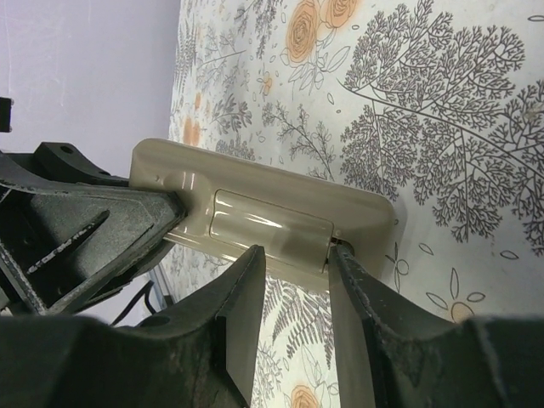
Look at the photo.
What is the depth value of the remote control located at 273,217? 15.3 centimetres
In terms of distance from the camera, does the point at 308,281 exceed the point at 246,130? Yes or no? no
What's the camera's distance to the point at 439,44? 13.7 centimetres
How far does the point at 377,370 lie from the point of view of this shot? 5.4 centimetres
